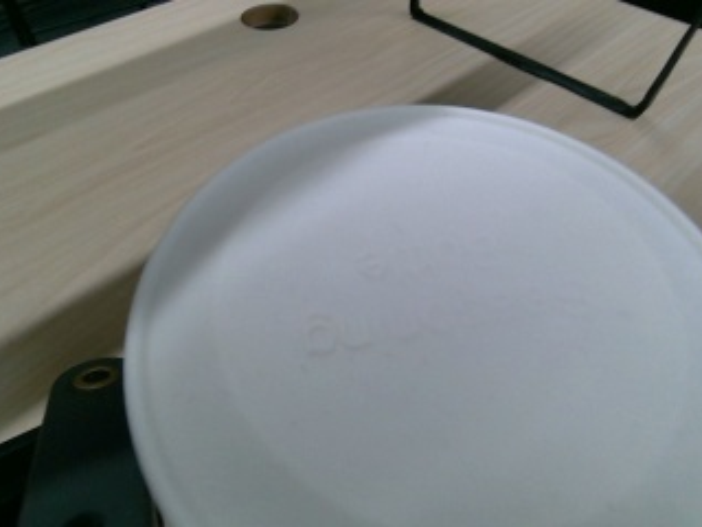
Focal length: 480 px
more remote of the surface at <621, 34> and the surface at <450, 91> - the surface at <621, 34>
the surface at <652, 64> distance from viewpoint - 362 mm
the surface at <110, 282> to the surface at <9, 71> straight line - 217 mm
